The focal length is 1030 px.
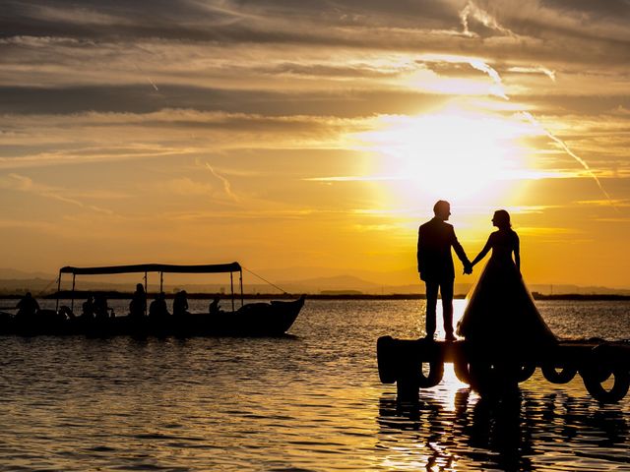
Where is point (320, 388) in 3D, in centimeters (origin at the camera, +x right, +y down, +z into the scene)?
(16, 453, 3045)

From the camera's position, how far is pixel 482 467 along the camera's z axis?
16.5 m

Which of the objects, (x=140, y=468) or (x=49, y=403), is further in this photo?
(x=49, y=403)

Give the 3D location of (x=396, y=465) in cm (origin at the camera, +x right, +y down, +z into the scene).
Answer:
(131, 371, 1659)

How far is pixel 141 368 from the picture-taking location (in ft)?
129

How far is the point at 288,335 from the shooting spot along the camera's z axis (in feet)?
240

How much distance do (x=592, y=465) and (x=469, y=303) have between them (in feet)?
21.6

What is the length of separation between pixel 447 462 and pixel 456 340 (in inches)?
266

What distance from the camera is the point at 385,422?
21906 mm

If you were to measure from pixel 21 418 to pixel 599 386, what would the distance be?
13288 millimetres

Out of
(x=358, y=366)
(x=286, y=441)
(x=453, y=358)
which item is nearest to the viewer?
(x=286, y=441)

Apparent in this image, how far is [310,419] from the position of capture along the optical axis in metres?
22.6

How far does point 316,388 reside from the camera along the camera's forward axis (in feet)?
99.9

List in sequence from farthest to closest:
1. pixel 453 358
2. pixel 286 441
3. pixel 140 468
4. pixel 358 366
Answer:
1. pixel 358 366
2. pixel 453 358
3. pixel 286 441
4. pixel 140 468

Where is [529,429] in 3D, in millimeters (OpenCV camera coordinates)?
(4411, 3985, 21203)

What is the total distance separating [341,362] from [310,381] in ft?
35.2

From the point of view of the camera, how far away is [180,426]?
21.6m

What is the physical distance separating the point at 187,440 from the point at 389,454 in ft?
13.7

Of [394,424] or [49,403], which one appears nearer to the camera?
[394,424]

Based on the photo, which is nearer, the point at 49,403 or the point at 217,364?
the point at 49,403

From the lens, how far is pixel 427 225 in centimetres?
2173

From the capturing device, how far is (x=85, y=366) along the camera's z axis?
1592 inches

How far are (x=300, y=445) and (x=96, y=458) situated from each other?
369cm
